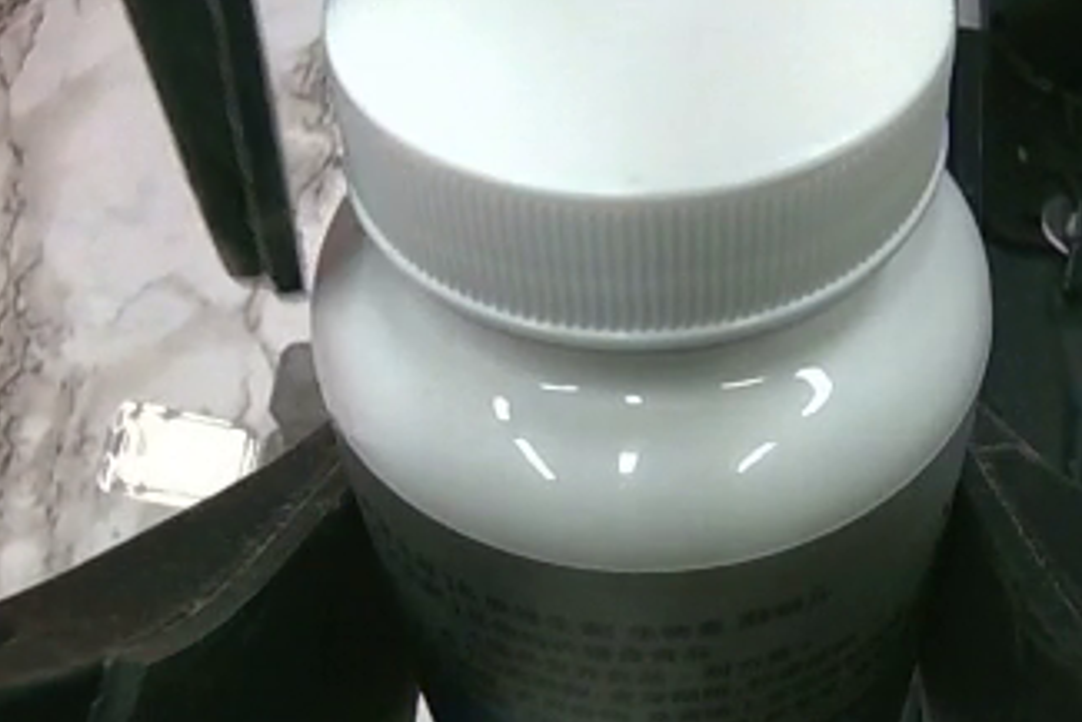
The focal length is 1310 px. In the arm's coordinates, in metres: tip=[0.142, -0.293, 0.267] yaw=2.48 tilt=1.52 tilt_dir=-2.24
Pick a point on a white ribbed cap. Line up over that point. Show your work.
White ribbed cap: at (644, 64)
Where the gripper would land: (675, 402)
Offset right in the picture ≈ -0.007 m
Offset up in the picture ≈ -0.022 m, ignoring height (the point only appears above the landing spot because of the viewpoint)
Picture right, in the arm's axes = (cos(yaw), sin(yaw)) = (cos(2.48), sin(2.48)) = (-0.789, 0.614)
Picture up, in the arm's axes = (-sin(yaw), cos(yaw)) = (-0.614, -0.789)
Move = offset right × picture right + offset up × picture up = -0.007 × (-0.789, 0.614) + (-0.022) × (-0.614, -0.789) = (0.019, 0.013) m
Target = tip + move = (0.142, -0.293) + (0.019, 0.013) = (0.161, -0.280) m
Distance to move = √(0.019² + 0.013²) = 0.023 m
Lined up already (within 0.02 m)? 0.023 ≥ 0.02, so no
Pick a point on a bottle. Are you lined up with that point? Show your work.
Bottle: at (650, 314)
Where the gripper would land: (675, 402)
Offset right in the picture ≈ -0.006 m
Offset up in the picture ≈ -0.034 m, ignoring height (the point only appears above the landing spot because of the viewpoint)
Picture right, in the arm's axes = (cos(yaw), sin(yaw)) = (cos(2.48), sin(2.48)) = (-0.789, 0.614)
Picture up, in the arm's axes = (-sin(yaw), cos(yaw)) = (-0.614, -0.789)
Move = offset right × picture right + offset up × picture up = -0.006 × (-0.789, 0.614) + (-0.034) × (-0.614, -0.789) = (0.026, 0.023) m
Target = tip + move = (0.142, -0.293) + (0.026, 0.023) = (0.168, -0.270) m
Distance to move = √(0.026² + 0.023²) = 0.035 m
Lined up (within 0.02 m)? 0.035 ≥ 0.02, so no
